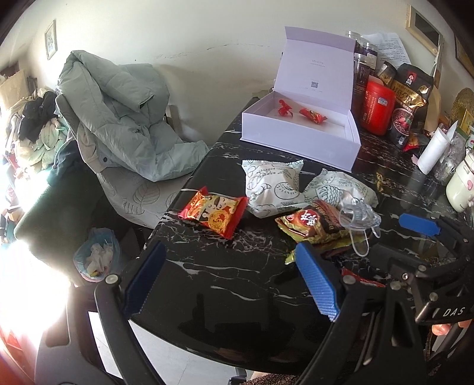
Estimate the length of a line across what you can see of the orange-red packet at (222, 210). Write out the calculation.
Actual size ~ 6.4 cm
Endpoints: (192, 197), (240, 219)
Size in pixels = sqrt((240 - 192)**2 + (219 - 197)**2) = 53 px
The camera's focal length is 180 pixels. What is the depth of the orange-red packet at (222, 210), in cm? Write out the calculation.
Depth = focal length * actual size / size in pixels = 180 * 6.4 / 53 = 21.7 cm
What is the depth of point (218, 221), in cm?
19.6
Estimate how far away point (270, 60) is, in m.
0.562
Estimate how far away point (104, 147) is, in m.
0.524
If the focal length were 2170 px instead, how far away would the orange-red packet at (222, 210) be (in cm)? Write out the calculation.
Depth = focal length * actual size / size in pixels = 2170 * 6.4 / 53 = 262.0 cm
